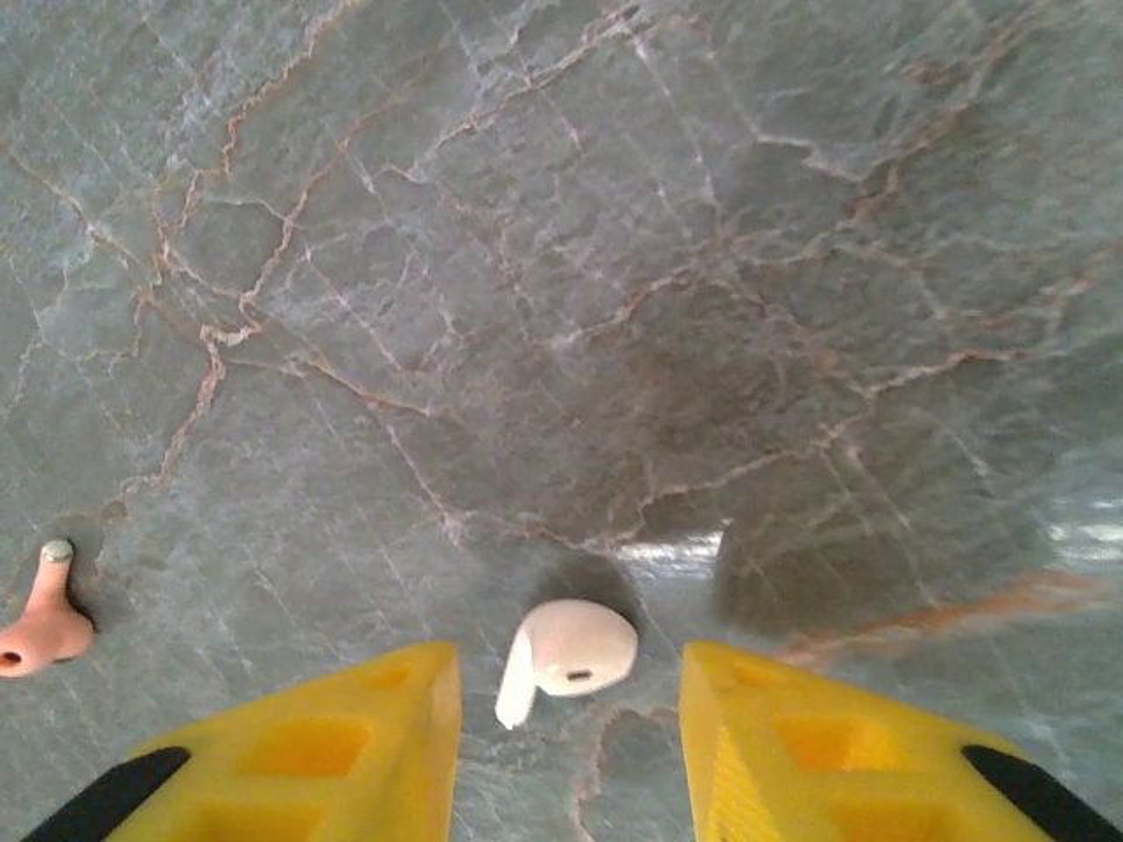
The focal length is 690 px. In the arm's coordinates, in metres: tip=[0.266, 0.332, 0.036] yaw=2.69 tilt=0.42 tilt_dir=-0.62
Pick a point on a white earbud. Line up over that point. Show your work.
White earbud: at (574, 648)
Where the gripper would land: (608, 612)
Gap right in the image ≈ -0.004 m
Gap up in the image ≈ -0.004 m
Image right, in the arm's axes = (cos(yaw), sin(yaw)) = (cos(2.69), sin(2.69)) = (-0.900, 0.436)
Image up, in the arm's axes = (-sin(yaw), cos(yaw)) = (-0.436, -0.900)
Move = gap right × image right + gap up × image up = -0.004 × (-0.900, 0.436) + (-0.004) × (-0.436, -0.900) = (0.005, 0.002) m
New position = tip + move = (0.266, 0.332) + (0.005, 0.002) = (0.271, 0.334) m
Length of the move = √(0.005² + 0.002²) = 0.005 m
Already lined up (within 0.02 m)? 0.005 < 0.02, so yes
